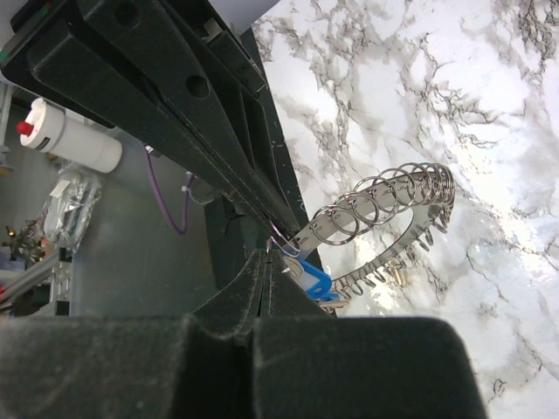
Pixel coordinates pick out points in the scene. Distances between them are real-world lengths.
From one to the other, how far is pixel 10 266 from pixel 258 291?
228.3cm

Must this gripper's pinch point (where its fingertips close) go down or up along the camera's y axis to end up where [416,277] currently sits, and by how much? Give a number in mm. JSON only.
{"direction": "down", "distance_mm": 47}

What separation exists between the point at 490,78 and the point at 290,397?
16.77 inches

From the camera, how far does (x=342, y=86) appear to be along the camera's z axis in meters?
0.463

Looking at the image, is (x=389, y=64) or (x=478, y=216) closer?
(x=478, y=216)

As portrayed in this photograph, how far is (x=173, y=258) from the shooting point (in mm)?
549

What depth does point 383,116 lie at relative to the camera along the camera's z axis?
0.417 metres

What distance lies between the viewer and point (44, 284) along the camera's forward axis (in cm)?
76.8

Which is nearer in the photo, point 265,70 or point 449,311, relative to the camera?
point 449,311

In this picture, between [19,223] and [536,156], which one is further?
[19,223]

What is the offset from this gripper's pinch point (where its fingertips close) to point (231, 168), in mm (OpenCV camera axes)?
(-16, -38, 0)

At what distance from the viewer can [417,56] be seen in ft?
1.358

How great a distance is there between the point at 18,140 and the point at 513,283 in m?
3.009

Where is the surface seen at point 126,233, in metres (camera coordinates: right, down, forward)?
(-0.293, 0.042, 0.642)

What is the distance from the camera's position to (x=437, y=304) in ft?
1.076

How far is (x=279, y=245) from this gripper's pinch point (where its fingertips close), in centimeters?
2.1

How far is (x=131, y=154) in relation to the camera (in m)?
0.711

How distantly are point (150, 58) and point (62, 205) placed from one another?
690mm

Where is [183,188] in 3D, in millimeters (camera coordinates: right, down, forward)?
(-164, -37, 573)

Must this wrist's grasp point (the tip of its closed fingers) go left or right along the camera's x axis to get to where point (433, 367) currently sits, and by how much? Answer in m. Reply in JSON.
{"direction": "right", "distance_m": 0.020}

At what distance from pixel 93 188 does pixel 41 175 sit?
216.4cm

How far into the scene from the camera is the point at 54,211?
0.694 metres

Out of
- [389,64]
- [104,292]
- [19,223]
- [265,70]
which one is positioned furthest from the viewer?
[19,223]

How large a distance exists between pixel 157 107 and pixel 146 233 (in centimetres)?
51.9

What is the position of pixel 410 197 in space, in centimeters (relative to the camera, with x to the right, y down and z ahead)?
(6.5, -0.7, 17.3)

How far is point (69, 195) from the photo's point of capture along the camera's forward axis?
2.262ft

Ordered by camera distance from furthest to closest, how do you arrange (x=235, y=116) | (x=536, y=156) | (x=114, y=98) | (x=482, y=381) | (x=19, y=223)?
(x=19, y=223), (x=536, y=156), (x=482, y=381), (x=235, y=116), (x=114, y=98)
